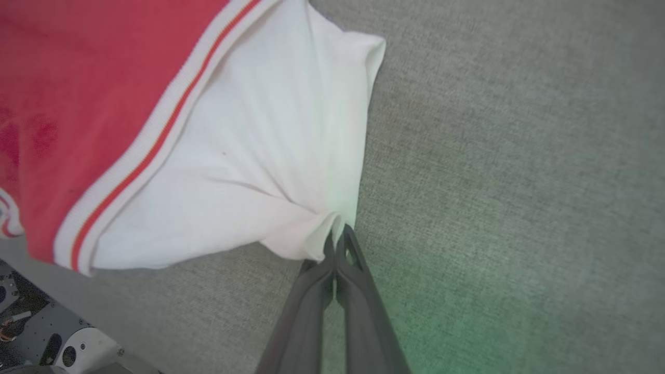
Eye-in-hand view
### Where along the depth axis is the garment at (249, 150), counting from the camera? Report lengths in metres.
~0.106 metres

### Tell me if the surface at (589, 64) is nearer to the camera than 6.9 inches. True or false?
True

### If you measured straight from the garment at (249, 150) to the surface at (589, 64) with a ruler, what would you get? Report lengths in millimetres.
~148 millimetres

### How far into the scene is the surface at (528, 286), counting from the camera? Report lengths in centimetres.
~9.1 centimetres

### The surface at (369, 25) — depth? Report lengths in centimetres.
~11.1 centimetres

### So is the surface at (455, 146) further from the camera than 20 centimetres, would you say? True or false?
False

